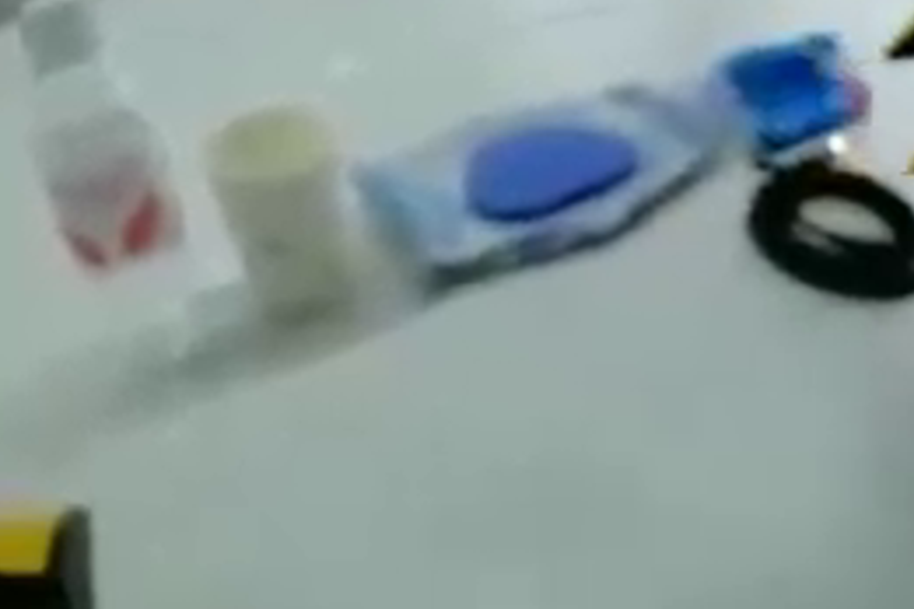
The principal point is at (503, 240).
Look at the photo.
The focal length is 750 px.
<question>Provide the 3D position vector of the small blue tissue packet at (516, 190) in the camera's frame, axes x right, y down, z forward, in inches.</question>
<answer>(0.1, -0.5, 16.5)</answer>
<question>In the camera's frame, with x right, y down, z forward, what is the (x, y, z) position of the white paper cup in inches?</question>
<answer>(-4.2, -0.9, 12.8)</answer>
